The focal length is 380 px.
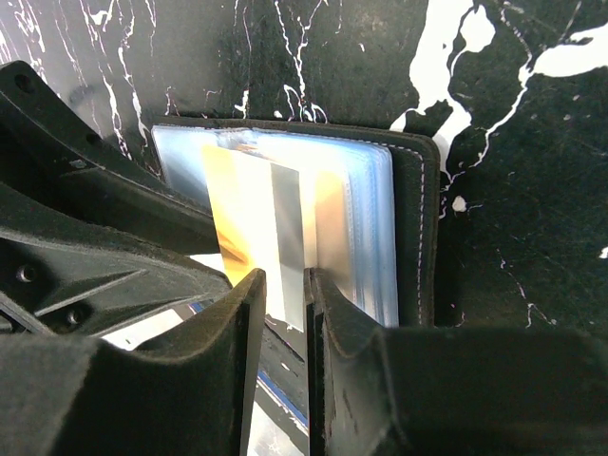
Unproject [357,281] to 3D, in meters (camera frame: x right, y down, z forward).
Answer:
(0.019, 0.018, 0.134)

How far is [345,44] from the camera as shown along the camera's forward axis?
0.105 metres

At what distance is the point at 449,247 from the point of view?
0.113 m

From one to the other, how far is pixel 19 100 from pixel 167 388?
15.4 cm

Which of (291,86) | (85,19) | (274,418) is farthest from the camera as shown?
(274,418)

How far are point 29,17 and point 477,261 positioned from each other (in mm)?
341

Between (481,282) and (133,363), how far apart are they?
3.95 inches

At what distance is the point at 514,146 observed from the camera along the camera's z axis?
0.087 meters

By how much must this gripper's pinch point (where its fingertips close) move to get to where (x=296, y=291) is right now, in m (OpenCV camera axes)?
(0.005, 0.009, 0.011)

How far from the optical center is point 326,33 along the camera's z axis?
0.353 ft

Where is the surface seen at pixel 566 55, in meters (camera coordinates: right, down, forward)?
(0.052, -0.035, 0.073)

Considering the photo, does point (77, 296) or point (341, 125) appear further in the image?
point (77, 296)

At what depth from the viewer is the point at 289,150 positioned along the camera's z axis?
0.414 feet

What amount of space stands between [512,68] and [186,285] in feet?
0.447

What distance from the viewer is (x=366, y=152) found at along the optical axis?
0.108m

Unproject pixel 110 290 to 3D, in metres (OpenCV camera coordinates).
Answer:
(-0.084, 0.025, 0.160)

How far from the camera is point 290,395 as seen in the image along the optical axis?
26.8cm

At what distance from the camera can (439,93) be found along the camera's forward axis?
9.3 cm

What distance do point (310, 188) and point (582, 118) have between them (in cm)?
7.5

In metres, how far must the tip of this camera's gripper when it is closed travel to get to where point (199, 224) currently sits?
0.052

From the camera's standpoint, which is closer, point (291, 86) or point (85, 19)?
point (291, 86)

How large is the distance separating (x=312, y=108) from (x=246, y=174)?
3.5 cm

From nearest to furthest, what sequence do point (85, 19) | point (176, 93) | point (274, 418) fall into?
point (176, 93), point (85, 19), point (274, 418)

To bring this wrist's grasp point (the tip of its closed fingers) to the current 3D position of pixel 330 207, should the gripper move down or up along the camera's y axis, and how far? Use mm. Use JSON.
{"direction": "up", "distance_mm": 25}

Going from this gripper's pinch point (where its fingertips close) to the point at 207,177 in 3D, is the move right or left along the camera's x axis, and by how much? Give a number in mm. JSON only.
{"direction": "left", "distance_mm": 32}

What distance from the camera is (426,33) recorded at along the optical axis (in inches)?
3.50

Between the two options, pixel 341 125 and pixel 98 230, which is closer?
pixel 341 125
